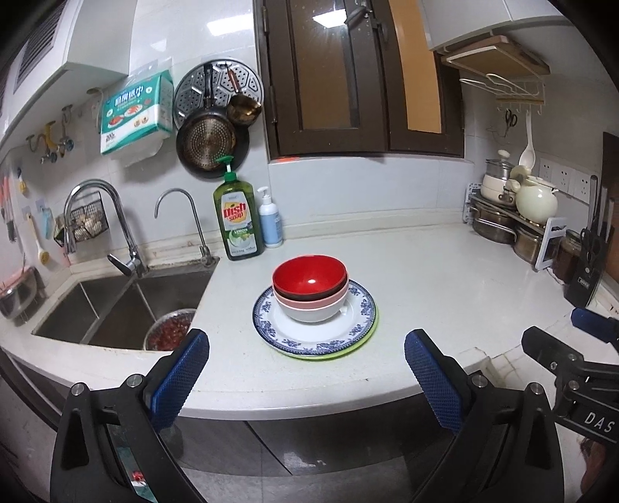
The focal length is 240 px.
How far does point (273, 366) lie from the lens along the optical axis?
0.33m

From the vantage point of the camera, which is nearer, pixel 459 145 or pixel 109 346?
pixel 109 346

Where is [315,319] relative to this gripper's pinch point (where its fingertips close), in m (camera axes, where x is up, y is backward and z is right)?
(-0.052, -0.230, 0.014)

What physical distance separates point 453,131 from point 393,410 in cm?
90.9

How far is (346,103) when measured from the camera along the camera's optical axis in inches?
23.58

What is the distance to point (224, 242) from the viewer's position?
615 mm

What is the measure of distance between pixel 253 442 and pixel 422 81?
3.737 feet

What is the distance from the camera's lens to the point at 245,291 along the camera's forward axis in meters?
0.51

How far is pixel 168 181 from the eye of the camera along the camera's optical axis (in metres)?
0.62

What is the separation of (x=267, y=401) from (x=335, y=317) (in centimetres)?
18.1

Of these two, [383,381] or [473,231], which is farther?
[473,231]

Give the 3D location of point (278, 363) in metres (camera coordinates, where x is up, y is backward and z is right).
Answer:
(-0.151, -0.337, -0.043)

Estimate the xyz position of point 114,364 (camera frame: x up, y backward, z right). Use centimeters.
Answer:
(-19.5, -31.3, -36.9)

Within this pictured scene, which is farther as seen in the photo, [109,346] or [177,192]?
[177,192]

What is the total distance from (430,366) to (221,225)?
599 millimetres

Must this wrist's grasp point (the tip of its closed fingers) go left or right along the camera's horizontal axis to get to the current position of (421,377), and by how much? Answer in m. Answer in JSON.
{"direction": "right", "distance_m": 0.050}

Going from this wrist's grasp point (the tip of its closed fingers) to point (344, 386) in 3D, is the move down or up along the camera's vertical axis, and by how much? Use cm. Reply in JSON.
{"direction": "down", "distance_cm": 13.3}

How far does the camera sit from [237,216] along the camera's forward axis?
584 millimetres

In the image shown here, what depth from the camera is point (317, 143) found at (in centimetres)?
64.3

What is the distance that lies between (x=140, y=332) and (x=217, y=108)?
70.0cm

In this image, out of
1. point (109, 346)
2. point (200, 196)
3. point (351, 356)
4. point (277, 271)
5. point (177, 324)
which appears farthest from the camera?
point (200, 196)

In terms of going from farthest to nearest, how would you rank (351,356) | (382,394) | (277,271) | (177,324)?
(177,324)
(277,271)
(351,356)
(382,394)

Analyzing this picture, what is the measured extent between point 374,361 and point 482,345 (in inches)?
7.64

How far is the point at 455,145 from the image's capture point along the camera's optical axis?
27.25 inches

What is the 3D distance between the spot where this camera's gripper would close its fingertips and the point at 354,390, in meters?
0.21

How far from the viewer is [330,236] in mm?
725

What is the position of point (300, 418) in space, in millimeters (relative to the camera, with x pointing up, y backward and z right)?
(-229, -298, -10)
